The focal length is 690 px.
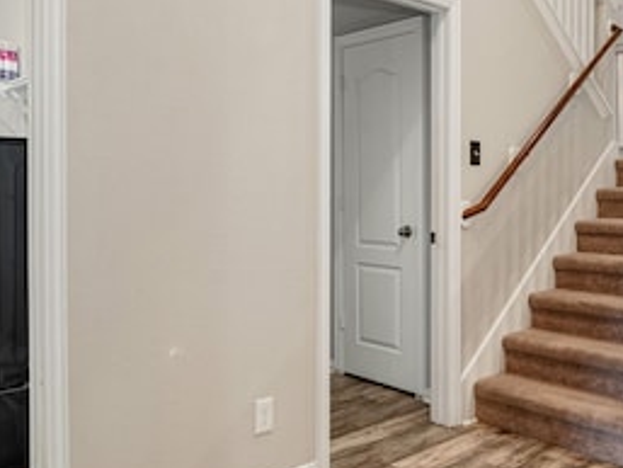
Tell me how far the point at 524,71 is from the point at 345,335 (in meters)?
1.98

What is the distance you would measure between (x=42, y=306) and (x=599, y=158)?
3.57m

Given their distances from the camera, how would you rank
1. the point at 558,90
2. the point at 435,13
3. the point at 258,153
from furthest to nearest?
the point at 558,90 → the point at 435,13 → the point at 258,153

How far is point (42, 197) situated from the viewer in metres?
2.13

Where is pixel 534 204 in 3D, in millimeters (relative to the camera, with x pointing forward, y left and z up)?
(3833, -1272, 169)

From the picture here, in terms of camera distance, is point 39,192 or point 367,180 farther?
point 367,180

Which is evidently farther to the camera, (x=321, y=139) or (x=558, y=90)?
(x=558, y=90)

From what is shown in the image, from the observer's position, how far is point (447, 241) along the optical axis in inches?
131

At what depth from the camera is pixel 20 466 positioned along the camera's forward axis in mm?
3147

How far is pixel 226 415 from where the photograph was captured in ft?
8.46

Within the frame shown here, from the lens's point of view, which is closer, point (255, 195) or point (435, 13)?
point (255, 195)

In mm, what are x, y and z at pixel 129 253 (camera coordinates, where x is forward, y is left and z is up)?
(2305, 583, -58)

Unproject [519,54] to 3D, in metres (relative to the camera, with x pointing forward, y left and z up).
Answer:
(3.71, -1.16, 1.00)

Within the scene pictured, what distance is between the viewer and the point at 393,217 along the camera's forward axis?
4.05 metres

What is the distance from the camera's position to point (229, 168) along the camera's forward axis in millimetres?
2522

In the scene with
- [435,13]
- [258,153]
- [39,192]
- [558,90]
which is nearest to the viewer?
[39,192]

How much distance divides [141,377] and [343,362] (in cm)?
233

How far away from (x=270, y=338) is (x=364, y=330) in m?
1.73

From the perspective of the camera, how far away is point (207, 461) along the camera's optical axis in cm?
254

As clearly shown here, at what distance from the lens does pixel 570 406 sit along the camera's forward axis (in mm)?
3079

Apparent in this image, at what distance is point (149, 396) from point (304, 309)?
70 centimetres

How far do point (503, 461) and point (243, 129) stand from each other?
1804 mm

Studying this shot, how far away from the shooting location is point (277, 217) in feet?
8.81
